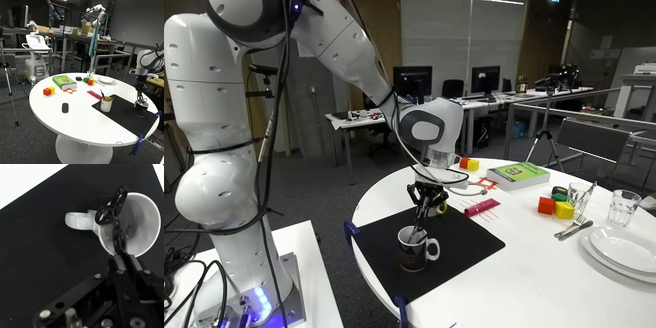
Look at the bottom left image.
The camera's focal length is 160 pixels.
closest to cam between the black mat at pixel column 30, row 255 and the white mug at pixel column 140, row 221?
white mug
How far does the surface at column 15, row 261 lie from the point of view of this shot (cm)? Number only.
29.3
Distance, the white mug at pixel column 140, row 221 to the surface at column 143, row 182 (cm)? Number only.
9.3
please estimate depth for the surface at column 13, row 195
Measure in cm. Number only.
26.4
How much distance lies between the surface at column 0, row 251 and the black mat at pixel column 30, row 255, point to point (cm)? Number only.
4.9
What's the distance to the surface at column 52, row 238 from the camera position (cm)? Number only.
29.2
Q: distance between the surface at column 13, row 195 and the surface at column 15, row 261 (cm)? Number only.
11.3
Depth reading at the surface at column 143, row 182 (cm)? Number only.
28.8
